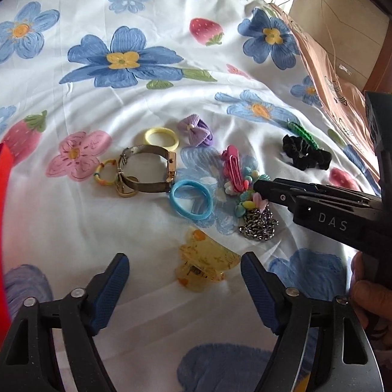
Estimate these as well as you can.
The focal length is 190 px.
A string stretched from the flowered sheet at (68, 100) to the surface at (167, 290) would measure 31.2cm.
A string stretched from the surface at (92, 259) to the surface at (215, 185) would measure 13.0cm.
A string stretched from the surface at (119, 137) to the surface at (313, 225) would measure 20.8cm.
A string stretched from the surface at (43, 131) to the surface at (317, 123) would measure 66.8cm.
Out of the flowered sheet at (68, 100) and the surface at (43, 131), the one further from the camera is the flowered sheet at (68, 100).
